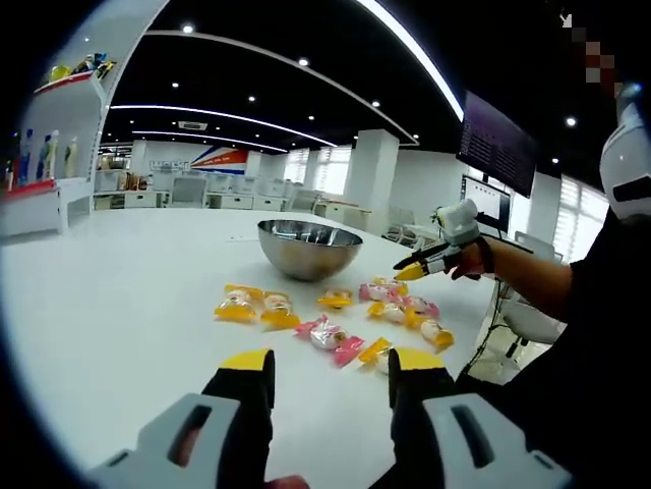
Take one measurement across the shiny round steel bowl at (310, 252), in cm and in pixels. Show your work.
Physical span: about 15.4 cm
Opposite edges: (260, 243), (351, 259)
Span in pixels = sqrt((351 - 260)^2 + (259 - 243)^2) = 92 px
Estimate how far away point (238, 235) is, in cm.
60.5
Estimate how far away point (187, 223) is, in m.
0.632
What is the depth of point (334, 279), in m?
0.429
